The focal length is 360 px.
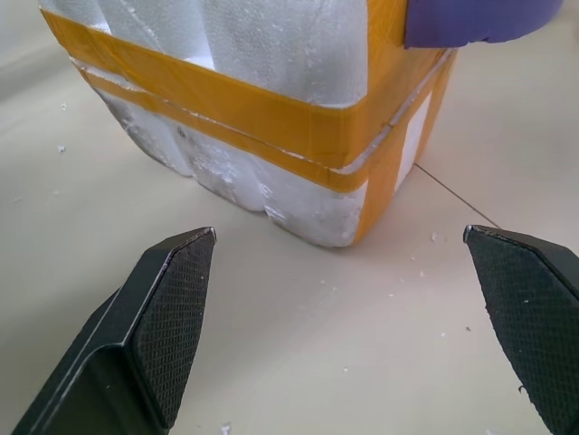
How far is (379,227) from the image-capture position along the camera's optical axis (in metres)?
0.284

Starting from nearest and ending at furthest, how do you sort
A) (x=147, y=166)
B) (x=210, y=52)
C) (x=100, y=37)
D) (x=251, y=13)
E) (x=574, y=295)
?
(x=574, y=295) → (x=251, y=13) → (x=210, y=52) → (x=100, y=37) → (x=147, y=166)

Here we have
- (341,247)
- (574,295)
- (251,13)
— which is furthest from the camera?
(341,247)

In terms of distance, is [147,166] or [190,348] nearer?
[190,348]

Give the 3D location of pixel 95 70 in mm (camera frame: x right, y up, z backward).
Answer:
(-135, 105, -250)

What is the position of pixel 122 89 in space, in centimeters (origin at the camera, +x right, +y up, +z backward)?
(-11.2, 8.8, -24.2)

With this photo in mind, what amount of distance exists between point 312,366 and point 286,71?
18.0 cm

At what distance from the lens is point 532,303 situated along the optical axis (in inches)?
2.88

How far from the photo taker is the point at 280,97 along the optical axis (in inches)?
5.89

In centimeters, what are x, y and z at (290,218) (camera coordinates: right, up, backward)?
(0.4, -0.1, -26.1)

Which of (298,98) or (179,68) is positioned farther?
(179,68)

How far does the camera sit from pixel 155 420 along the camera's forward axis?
65mm

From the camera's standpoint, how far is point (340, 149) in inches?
6.19

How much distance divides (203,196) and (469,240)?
25.4 centimetres

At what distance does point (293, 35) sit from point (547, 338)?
11.2 cm

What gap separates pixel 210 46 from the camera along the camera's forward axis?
0.156 m

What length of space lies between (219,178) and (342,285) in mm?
123

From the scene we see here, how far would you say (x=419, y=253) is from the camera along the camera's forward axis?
26.9 centimetres

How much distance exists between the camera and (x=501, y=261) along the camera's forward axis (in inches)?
3.34

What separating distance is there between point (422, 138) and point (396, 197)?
0.172ft

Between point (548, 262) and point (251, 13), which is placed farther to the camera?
point (251, 13)

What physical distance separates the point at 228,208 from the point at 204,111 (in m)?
0.120

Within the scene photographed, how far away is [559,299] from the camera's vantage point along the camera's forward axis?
66 mm
